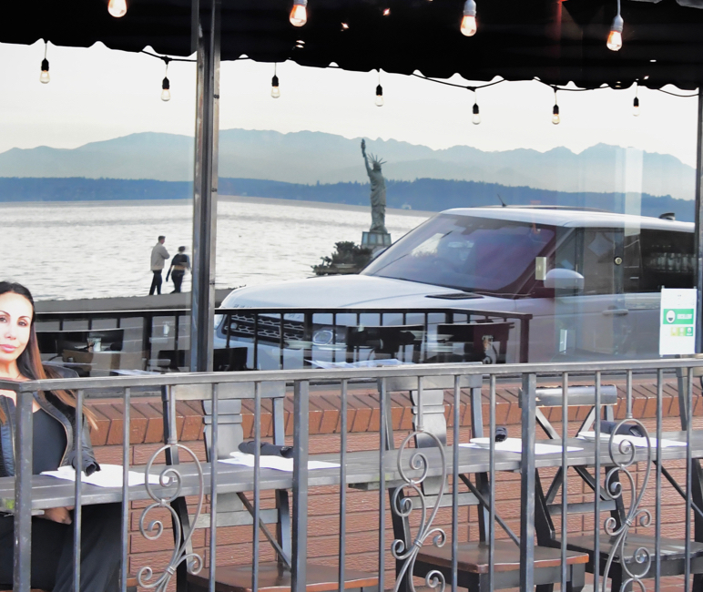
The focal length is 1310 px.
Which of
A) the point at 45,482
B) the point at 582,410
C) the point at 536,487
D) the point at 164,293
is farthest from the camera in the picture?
the point at 164,293

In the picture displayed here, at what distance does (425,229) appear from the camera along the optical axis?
8.22 metres

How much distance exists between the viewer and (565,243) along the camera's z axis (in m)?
8.17

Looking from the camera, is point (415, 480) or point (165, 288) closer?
point (415, 480)

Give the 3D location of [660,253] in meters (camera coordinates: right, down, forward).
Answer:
(1.89, -0.26, 7.99)

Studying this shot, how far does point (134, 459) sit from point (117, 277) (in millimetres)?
4321

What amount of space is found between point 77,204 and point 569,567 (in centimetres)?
716

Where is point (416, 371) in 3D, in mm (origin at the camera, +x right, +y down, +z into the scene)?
(219, 252, 4413)

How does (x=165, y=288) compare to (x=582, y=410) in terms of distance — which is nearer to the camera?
(x=582, y=410)

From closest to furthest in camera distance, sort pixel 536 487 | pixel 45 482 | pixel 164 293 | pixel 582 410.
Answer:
pixel 45 482
pixel 536 487
pixel 582 410
pixel 164 293

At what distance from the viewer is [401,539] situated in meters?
4.63

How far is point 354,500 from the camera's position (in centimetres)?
635

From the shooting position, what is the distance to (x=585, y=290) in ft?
26.6

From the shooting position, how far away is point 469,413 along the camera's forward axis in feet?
22.4

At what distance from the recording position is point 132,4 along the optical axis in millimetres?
7958

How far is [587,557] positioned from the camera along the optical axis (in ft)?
16.0

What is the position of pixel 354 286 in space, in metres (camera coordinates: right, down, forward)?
(0.02, -0.06, 8.14)

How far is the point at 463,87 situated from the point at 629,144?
43.9 inches

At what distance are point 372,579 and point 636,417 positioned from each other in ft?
11.0

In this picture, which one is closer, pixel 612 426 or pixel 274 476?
pixel 274 476

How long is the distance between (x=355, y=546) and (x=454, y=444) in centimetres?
242

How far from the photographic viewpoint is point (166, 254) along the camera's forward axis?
917 cm

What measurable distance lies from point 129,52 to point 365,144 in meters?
1.98
